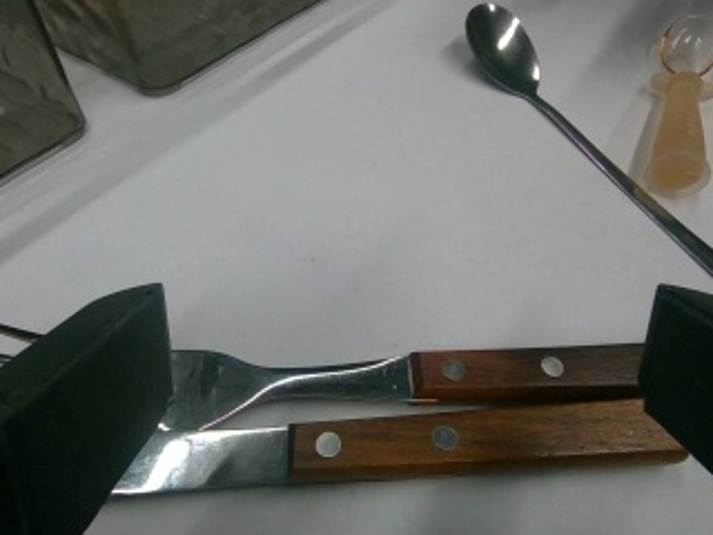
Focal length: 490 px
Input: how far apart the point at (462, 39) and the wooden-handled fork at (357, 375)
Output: 0.200 metres
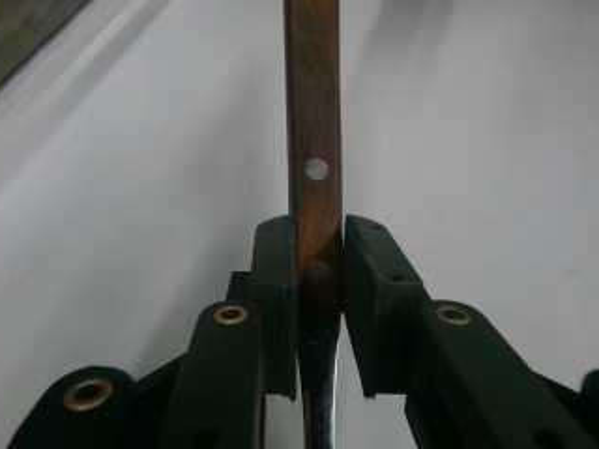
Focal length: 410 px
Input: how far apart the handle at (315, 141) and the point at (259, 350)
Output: 0.050 metres
